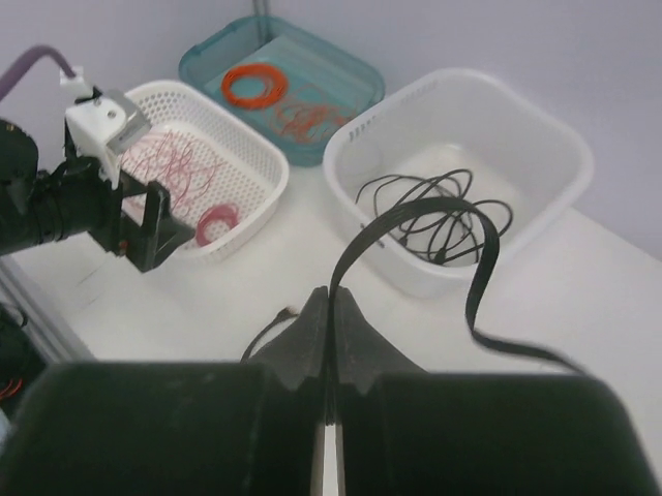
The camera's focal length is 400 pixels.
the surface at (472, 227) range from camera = 67 cm
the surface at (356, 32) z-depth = 77 cm
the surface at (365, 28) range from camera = 75 cm
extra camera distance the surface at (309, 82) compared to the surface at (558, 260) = 19 cm
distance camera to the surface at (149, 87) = 71 cm
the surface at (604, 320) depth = 61 cm
